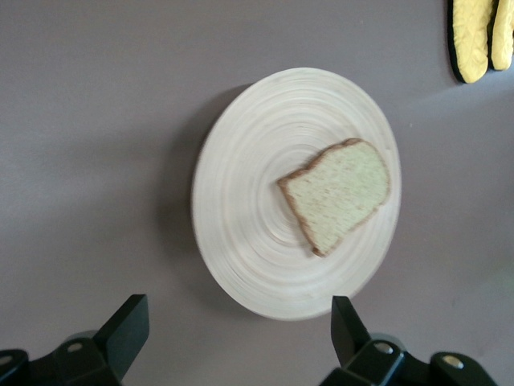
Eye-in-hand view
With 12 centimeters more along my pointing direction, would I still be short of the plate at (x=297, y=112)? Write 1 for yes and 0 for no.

1

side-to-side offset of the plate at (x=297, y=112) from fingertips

Right by 5.6 centimeters.

